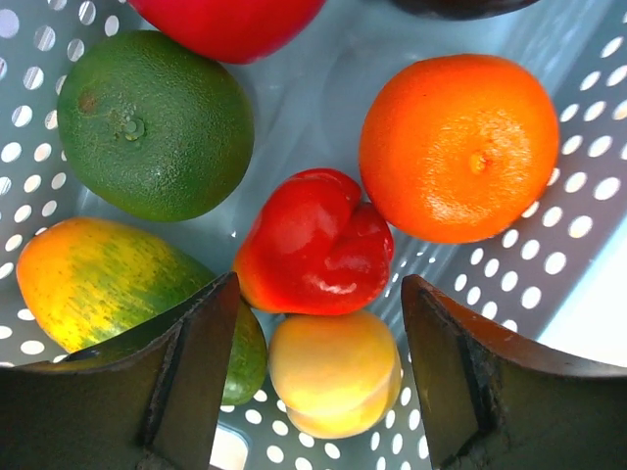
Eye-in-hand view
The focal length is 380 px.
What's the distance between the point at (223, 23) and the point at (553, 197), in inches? Close to 5.4 in.
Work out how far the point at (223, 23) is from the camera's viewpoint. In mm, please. Looks like 123 mm.
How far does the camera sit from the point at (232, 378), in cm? Depth: 15.8 cm.
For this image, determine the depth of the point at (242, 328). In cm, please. Roughly 16.6 cm.
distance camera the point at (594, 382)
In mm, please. I'd say 45 mm.
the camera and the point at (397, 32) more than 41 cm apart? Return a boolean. False
